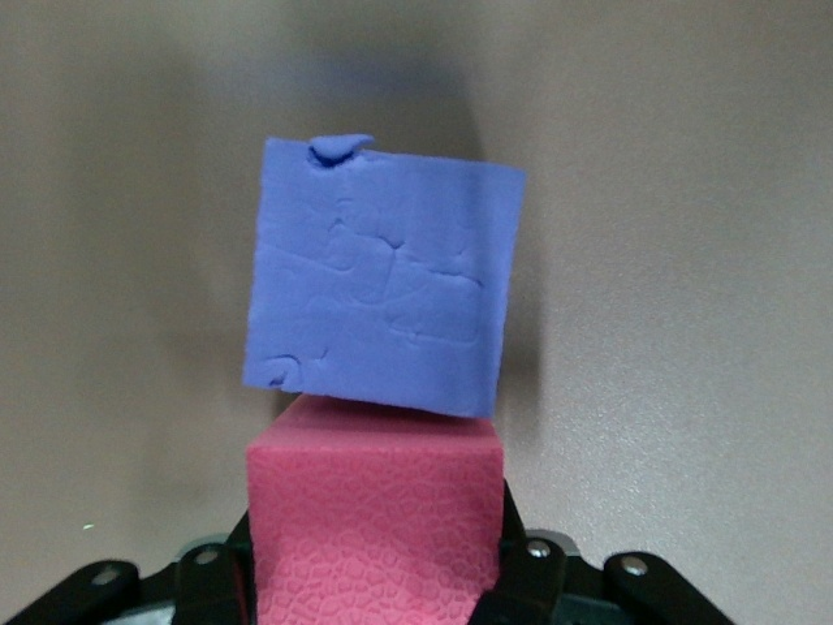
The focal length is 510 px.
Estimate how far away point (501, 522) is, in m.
0.119
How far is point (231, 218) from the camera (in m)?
0.184
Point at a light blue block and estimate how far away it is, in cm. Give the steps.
Pixel: (383, 254)
Endpoints: (255, 254), (506, 288)
Span in the image = sqrt((506 - 255)^2 + (288 - 254)^2) = 253 px
Physical span: about 6.0 cm
Distance from the camera = focal length * physical span / span in the image = 510 * 6.0 / 253 = 12.1 cm
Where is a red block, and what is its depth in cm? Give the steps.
Pixel: (378, 500)
Endpoints: (250, 510), (501, 510)
Span in the image = 501 - 250 = 251 px
Physical span: about 5.8 cm
Distance from the camera = focal length * physical span / span in the image = 510 * 5.8 / 251 = 11.8 cm
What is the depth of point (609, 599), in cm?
10.2
